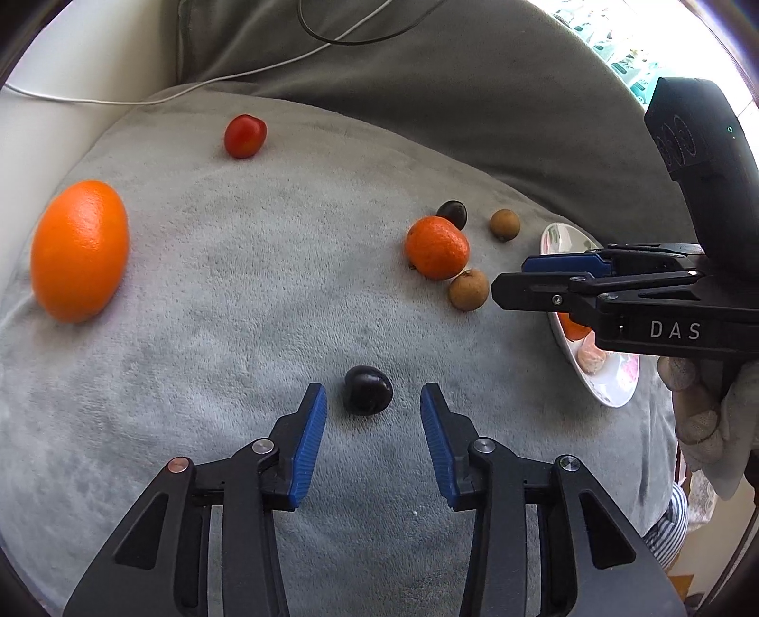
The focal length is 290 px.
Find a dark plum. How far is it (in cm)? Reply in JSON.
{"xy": [367, 390], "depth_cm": 13.0}
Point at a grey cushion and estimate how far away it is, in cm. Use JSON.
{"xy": [213, 294], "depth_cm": 13.6}
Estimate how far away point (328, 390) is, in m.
0.139
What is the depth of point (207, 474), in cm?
6.2
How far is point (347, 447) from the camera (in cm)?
12.9
